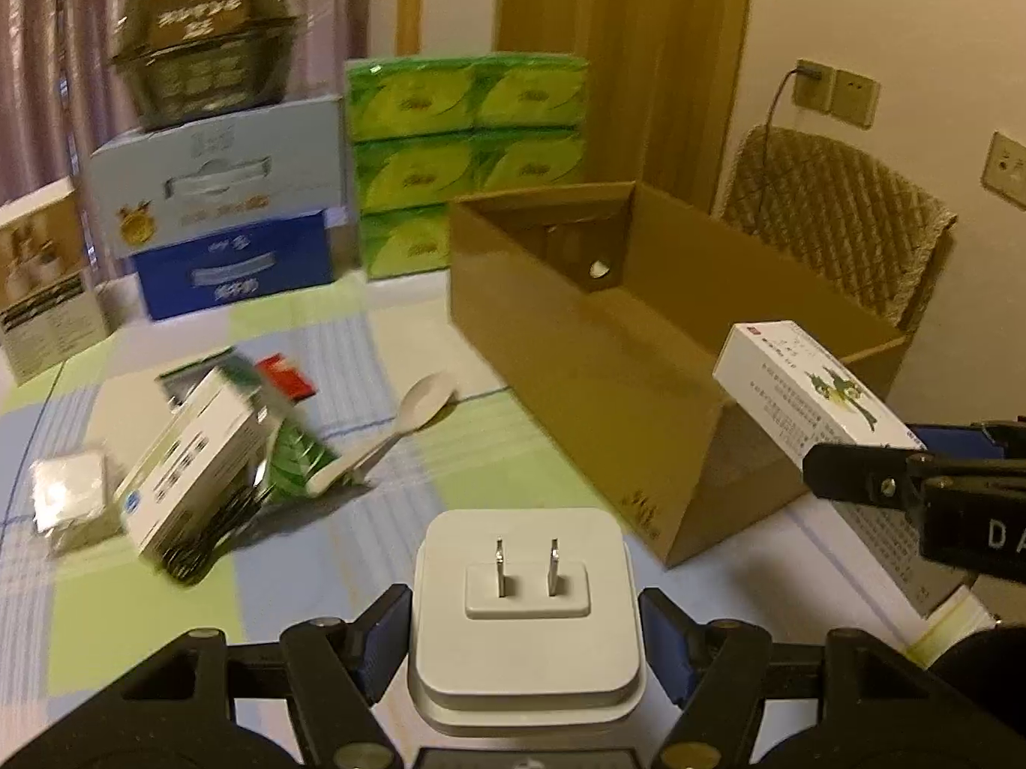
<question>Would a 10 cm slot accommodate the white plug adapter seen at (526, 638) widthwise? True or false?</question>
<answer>true</answer>
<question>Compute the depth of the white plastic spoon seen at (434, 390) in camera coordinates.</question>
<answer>Roughly 0.442 m from the viewpoint.</answer>
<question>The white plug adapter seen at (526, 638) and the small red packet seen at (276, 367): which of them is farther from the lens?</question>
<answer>I think the small red packet.</answer>
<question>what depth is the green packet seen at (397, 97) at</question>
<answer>Close to 0.470 m.</answer>
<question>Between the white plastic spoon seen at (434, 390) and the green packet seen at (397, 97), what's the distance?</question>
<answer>About 0.320 m.</answer>
